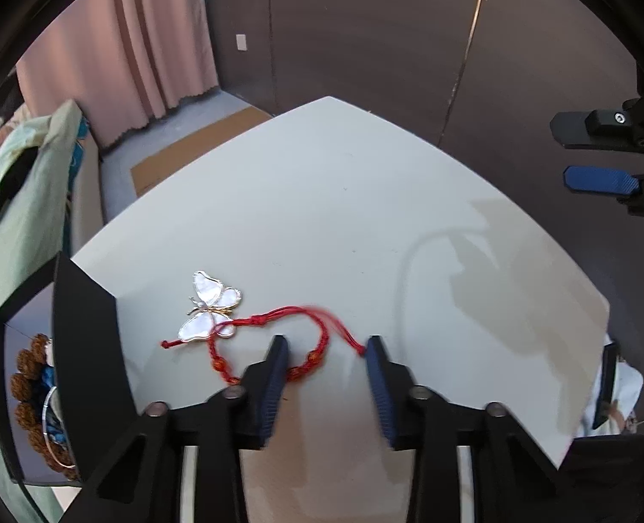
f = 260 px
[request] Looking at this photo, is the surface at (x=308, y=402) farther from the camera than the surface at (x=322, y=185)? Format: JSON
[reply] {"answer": false}
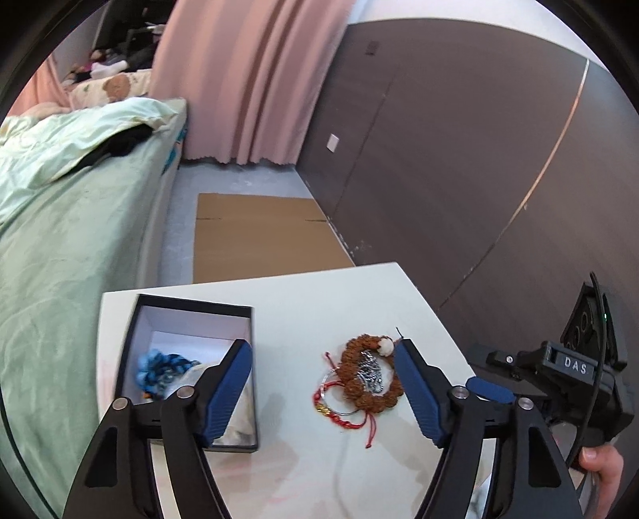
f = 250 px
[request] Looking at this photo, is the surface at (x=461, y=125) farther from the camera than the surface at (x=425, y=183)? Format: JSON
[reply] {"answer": false}
